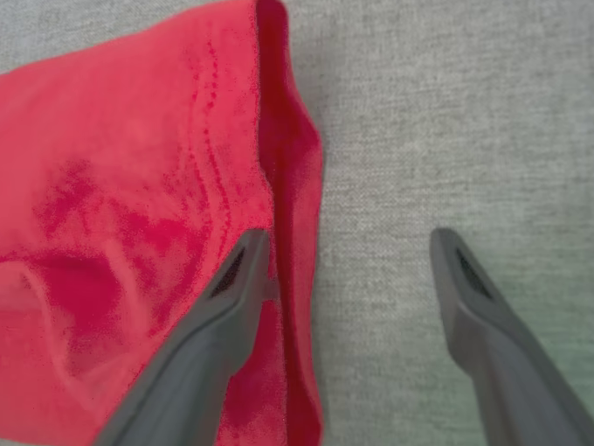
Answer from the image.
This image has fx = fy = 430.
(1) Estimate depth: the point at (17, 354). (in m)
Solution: 0.153 m
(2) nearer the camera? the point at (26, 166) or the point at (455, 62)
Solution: The point at (455, 62)
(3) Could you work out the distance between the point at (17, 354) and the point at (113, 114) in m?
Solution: 0.094 m
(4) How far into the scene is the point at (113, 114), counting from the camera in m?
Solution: 0.117 m
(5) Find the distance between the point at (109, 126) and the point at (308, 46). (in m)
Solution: 0.059 m
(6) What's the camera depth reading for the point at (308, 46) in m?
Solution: 0.123 m
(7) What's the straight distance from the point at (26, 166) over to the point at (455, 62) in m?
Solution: 0.126 m
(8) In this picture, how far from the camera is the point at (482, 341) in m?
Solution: 0.073 m
